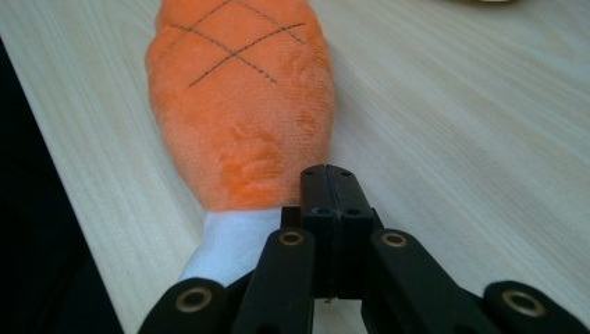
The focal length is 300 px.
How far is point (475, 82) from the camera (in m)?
0.149
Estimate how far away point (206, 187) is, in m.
0.103
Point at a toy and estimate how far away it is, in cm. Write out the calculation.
Position in the image: (244, 105)
Opposite edges: (166, 145), (328, 131)
Size in the image = √((328 − 166)² + (145 − 131)²) = 163 px
Actual size ≈ 5.9 cm
Depth = focal length × actual size ÷ size in the image = 300 × 5.9 ÷ 163 = 10.9 cm
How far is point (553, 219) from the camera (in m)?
0.120
